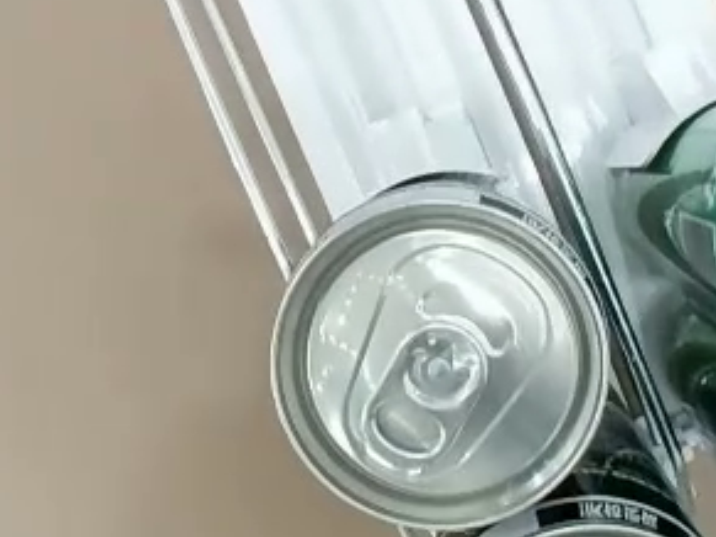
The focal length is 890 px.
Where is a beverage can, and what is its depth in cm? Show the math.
Pixel: (436, 341)
Opposite edges: (350, 213), (528, 502)
Size in pixels = √((528 − 350)² + (502 − 213)²) = 339 px
Real size ≈ 5.4 cm
Depth = focal length × real size / size in pixels = 890 × 5.4 / 339 = 14.2 cm
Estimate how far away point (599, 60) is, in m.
0.257
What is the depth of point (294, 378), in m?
0.143
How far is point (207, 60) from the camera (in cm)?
26.9
